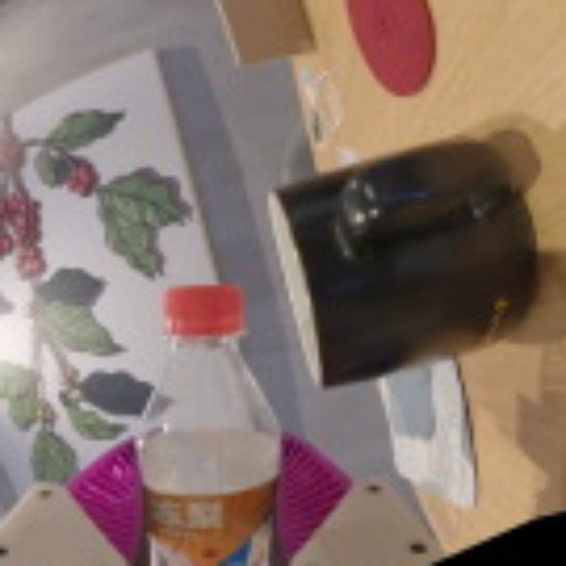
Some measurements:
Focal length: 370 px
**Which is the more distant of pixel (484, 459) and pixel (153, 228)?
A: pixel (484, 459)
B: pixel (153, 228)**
B

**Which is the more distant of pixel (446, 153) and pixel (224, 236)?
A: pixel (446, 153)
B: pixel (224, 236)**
B

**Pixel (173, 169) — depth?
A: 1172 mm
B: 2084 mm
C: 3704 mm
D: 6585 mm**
A

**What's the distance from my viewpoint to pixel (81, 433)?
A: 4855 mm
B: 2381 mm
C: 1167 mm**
C

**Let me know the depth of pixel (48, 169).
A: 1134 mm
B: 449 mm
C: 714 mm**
A

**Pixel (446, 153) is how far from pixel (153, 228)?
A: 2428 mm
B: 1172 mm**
B

